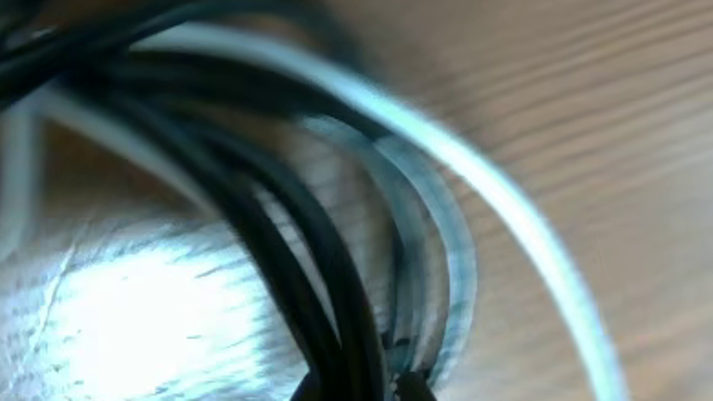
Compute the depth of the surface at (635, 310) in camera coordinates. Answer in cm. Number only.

17.0

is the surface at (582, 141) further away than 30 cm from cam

No

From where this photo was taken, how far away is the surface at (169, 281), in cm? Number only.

11.5

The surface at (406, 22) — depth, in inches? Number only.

4.5

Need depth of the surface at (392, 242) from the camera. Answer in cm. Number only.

13.2

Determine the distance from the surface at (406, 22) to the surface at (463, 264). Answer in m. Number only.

0.058

